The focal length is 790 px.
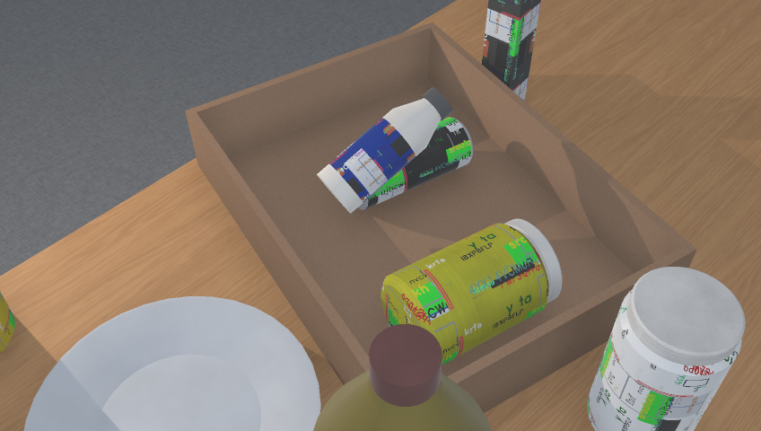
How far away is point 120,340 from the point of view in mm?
683

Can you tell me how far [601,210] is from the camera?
75.2 cm

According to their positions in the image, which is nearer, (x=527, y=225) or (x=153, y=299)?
(x=527, y=225)

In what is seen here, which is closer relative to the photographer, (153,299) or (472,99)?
(153,299)

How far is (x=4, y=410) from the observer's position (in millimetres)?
654

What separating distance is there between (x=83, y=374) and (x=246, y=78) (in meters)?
1.36

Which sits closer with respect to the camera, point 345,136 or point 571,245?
point 571,245

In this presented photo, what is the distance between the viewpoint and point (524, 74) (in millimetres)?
878

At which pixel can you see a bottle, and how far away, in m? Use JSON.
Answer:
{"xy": [384, 149], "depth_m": 0.719}

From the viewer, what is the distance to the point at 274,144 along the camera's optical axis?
872 mm

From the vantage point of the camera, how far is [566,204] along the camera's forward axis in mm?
799

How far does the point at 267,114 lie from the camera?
2.788 ft

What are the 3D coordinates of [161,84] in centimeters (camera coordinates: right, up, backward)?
(-53.0, 31.7, -192.4)

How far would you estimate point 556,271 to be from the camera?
0.67 meters

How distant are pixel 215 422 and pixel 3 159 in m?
1.34

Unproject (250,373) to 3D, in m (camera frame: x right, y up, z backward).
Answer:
(-0.110, -0.134, -0.670)

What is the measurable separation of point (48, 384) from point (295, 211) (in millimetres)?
280

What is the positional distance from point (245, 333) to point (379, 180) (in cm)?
18.1
